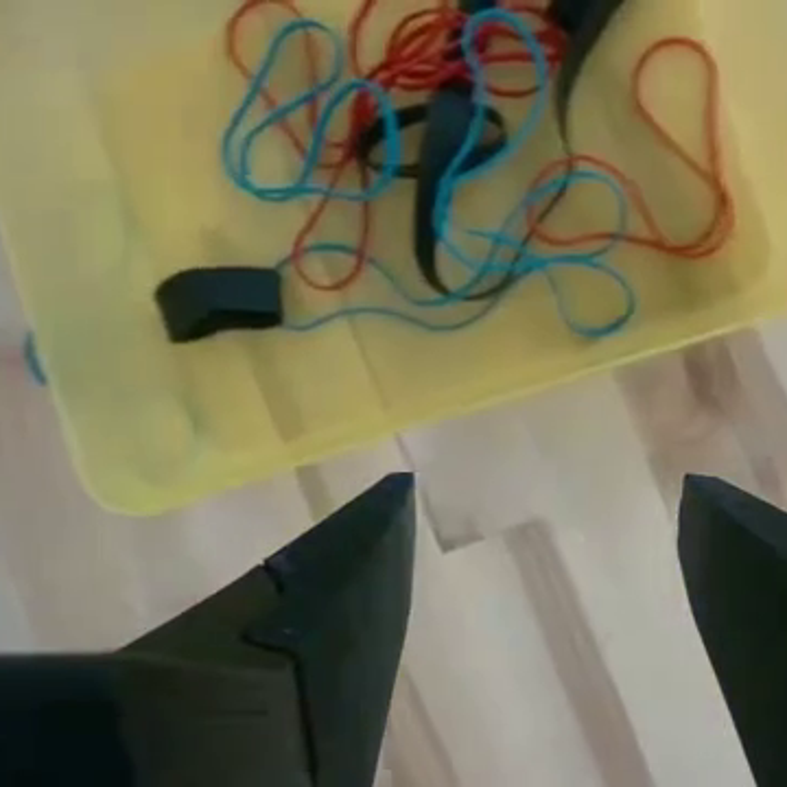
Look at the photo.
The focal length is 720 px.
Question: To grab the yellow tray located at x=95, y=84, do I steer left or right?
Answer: left

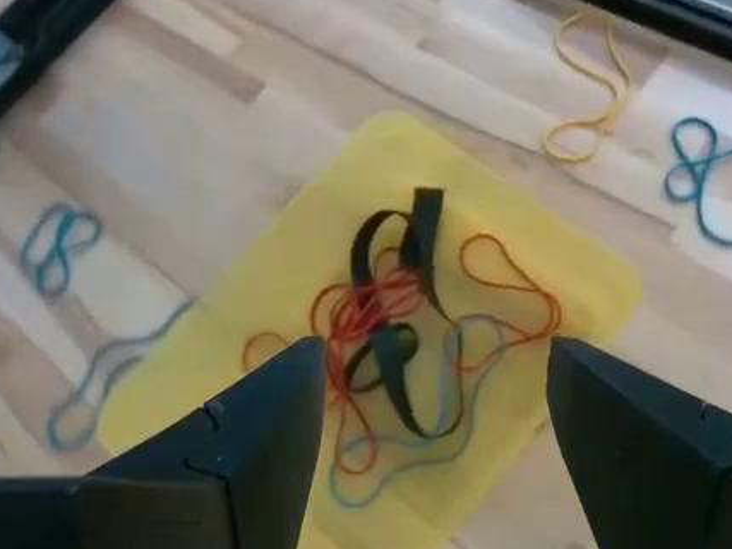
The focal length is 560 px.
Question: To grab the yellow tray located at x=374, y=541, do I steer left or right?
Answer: left

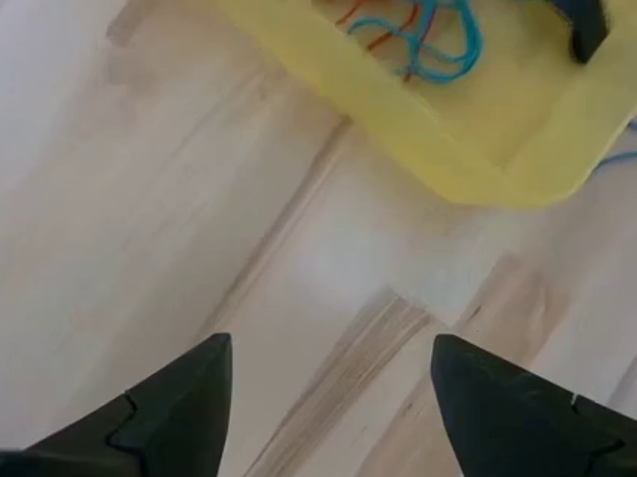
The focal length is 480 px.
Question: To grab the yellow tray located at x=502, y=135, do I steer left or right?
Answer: right

